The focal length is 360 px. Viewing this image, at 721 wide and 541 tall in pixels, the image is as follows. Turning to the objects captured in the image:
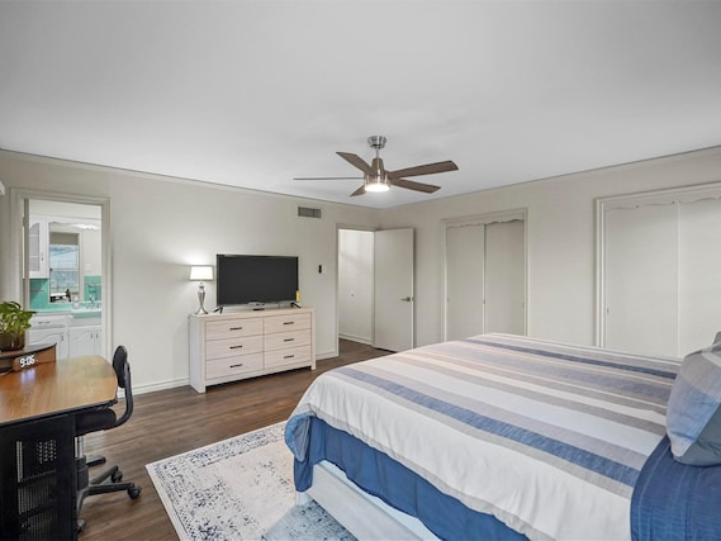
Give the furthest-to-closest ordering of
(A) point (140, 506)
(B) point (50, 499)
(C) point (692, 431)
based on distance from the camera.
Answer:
(A) point (140, 506), (B) point (50, 499), (C) point (692, 431)

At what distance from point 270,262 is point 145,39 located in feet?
11.1

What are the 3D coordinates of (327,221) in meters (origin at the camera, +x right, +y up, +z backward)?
(-0.50, 0.77, -5.71)

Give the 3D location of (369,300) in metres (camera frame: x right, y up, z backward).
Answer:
(0.18, -0.58, -6.94)

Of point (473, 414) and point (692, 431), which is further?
point (473, 414)

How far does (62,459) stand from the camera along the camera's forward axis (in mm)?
1843

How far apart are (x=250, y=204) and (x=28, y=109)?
98.5 inches

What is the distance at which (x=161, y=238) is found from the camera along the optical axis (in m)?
4.32

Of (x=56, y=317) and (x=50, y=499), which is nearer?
(x=50, y=499)

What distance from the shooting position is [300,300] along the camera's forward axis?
5.45 metres

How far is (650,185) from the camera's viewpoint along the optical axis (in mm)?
3487

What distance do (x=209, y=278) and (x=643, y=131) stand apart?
4.48m

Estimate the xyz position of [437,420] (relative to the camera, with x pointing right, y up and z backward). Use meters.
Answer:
(0.33, -0.63, -1.52)

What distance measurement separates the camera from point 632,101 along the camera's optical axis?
2.29 meters

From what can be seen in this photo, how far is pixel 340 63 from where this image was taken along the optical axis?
6.35 ft

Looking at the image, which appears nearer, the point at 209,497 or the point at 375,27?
the point at 375,27

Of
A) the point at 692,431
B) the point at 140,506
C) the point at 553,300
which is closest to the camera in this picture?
the point at 692,431

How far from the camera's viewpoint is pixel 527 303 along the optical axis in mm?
4408

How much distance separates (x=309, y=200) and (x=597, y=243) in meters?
3.77

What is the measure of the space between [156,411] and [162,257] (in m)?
1.69

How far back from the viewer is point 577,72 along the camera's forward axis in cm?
197

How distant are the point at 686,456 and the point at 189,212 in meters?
4.76

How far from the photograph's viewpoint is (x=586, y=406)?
5.05ft
